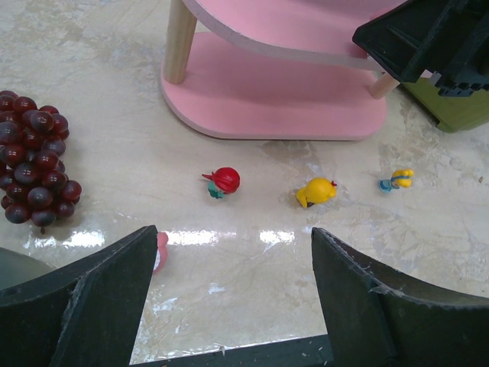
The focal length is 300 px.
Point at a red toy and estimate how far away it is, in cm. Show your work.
Pixel: (225, 180)
Edges: (218, 170), (228, 194)
Apparent size = sqrt((228 - 218)**2 + (194 - 170)**2) = 26 px
True size ~ 3.2 cm
Depth = focal length * true size / apparent size = 300 * 3.2 / 26 = 36.9 cm
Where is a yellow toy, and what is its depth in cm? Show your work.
Pixel: (319, 190)
Edges: (299, 201), (333, 182)
Apparent size = sqrt((333 - 299)**2 + (201 - 182)**2) = 39 px
True size ~ 5.5 cm
Depth = focal length * true size / apparent size = 300 * 5.5 / 39 = 42.3 cm
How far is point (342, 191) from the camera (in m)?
0.477
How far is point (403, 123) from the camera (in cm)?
58.2
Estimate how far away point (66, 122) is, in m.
0.321
